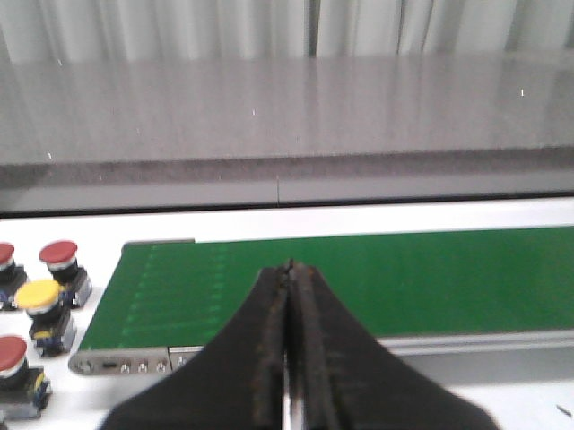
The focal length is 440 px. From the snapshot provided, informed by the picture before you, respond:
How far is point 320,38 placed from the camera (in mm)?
1089

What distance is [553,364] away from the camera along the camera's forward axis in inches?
16.50

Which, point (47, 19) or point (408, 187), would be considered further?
point (47, 19)

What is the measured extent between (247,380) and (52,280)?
42.9 centimetres

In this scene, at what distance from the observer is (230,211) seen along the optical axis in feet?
2.176

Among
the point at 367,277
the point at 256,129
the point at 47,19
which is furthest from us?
the point at 47,19

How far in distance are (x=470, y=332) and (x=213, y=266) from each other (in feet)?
0.806

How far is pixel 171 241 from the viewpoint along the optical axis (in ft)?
1.607

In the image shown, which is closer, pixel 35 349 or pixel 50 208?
pixel 35 349

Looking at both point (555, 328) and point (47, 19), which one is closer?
point (555, 328)

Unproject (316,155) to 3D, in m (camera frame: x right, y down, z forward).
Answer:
(0.040, -0.056, 0.618)

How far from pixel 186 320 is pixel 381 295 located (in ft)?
0.583

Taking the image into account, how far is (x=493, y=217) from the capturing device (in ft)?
2.080

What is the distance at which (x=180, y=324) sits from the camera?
384 millimetres

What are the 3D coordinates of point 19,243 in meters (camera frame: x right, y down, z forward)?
(-0.366, 0.065, 0.604)

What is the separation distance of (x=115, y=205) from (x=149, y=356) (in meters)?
0.354

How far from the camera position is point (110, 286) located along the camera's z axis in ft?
1.414

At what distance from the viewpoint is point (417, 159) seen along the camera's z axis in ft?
2.055

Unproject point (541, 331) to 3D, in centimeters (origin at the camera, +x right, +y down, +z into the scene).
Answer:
(21.1, 11.4, 36.9)

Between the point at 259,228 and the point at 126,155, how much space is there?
0.704 feet

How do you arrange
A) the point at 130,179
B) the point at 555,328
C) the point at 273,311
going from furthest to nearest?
1. the point at 130,179
2. the point at 555,328
3. the point at 273,311

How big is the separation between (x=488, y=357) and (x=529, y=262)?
0.104 m

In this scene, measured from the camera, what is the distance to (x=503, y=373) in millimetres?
413
